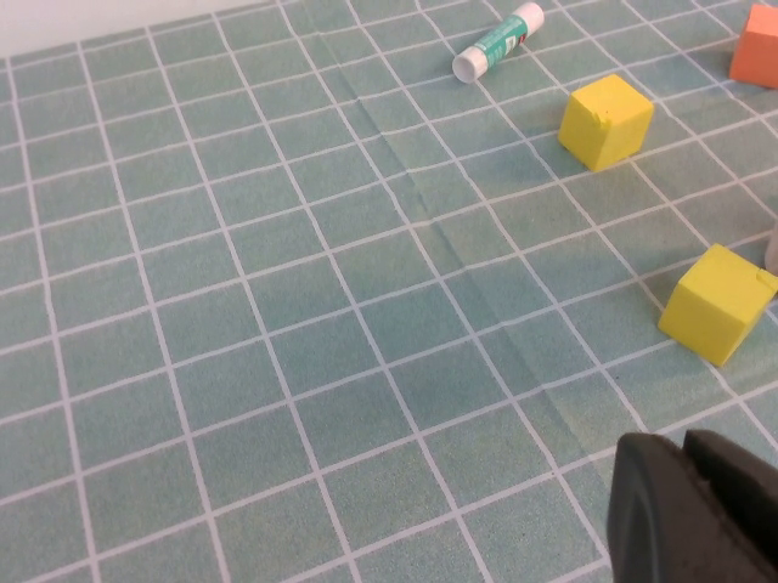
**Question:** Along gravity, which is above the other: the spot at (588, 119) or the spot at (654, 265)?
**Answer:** the spot at (588, 119)

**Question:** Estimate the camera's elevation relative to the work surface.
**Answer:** about 11.9 inches

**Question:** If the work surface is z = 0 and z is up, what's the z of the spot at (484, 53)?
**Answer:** about 0.7 inches

